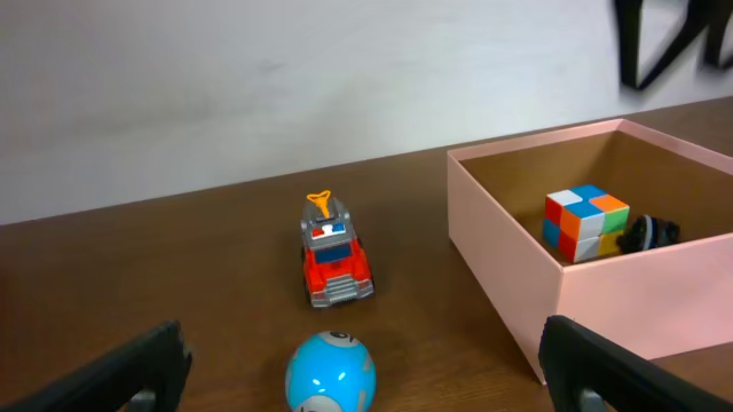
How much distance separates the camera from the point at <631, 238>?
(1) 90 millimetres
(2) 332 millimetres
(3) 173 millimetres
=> 2
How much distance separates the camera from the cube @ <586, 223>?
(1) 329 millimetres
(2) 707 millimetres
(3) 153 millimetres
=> 1
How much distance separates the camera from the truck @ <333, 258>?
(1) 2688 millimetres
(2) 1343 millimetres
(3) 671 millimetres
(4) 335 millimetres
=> 4
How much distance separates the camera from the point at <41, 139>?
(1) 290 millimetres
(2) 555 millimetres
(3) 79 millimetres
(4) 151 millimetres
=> 2
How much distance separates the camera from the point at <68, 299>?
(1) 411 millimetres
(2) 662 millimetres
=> 1
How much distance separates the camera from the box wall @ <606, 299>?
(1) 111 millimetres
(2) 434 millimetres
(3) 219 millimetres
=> 3
